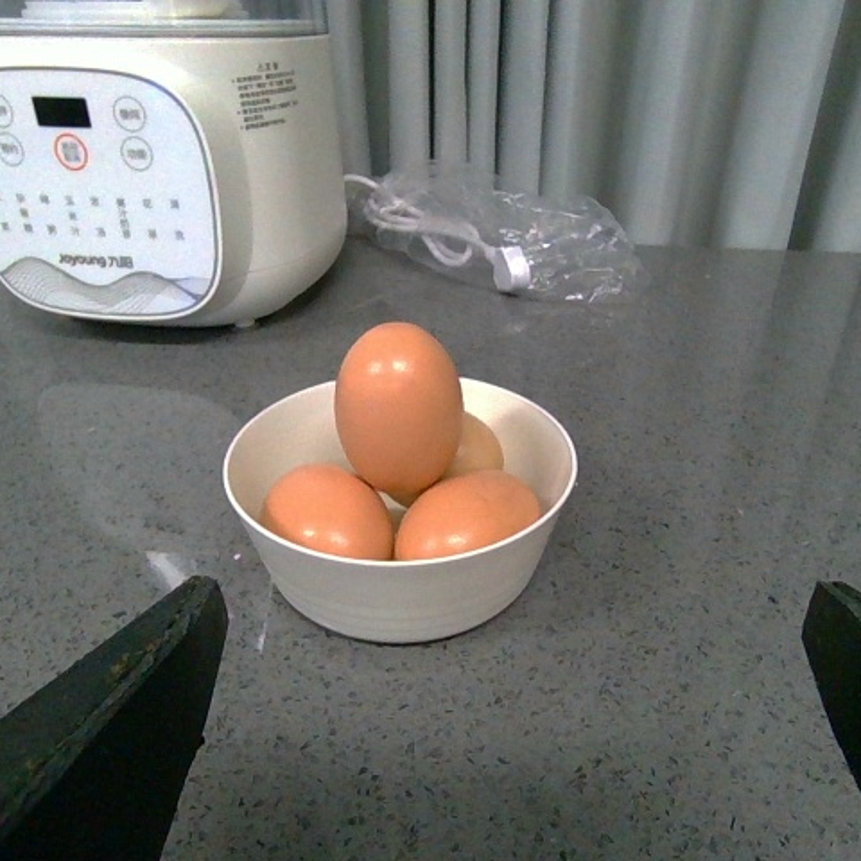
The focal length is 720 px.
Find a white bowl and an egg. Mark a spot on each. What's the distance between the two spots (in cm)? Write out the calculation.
White bowl: pixel (433, 600), depth ≈ 20.9 cm
Egg: pixel (321, 506), depth ≈ 22.8 cm
Gap in the image plane ≈ 4.4 cm
Depth gap = 22.8 - 20.9 = 1.9 cm
Straight-line distance = sqrt(gap in the image plane^2 + depth gap^2) = sqrt(4.4^2 + 1.9^2) = 4.8 cm
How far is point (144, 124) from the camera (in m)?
0.358
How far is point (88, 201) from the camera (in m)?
0.381
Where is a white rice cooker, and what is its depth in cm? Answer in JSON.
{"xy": [146, 144], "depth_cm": 36.3}
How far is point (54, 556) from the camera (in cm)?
26.8
